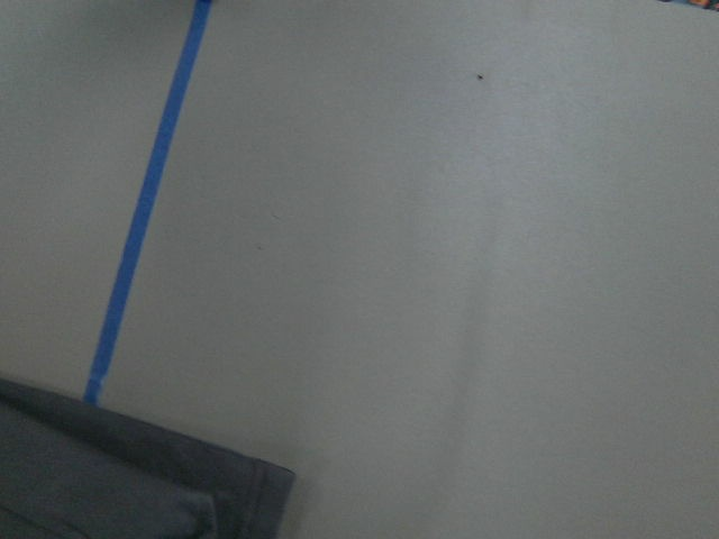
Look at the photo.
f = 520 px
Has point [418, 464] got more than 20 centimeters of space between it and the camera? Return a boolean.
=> true
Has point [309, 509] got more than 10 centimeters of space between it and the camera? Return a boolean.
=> true
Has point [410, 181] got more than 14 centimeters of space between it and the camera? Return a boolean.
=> true
